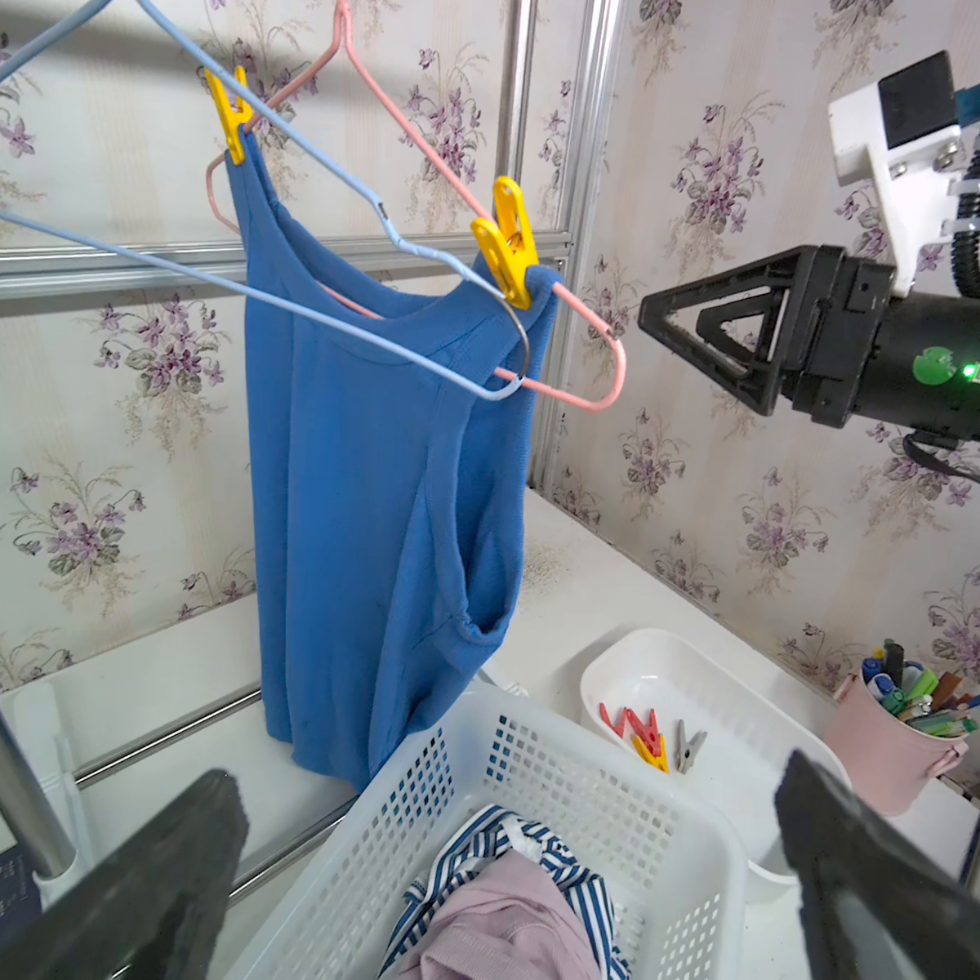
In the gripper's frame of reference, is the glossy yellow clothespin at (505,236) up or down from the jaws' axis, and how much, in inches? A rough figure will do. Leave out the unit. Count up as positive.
3
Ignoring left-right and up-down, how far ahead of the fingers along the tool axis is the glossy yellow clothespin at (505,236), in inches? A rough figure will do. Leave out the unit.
7
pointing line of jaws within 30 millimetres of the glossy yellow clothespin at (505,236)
no
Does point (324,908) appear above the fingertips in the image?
no
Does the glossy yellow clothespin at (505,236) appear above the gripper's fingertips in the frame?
yes
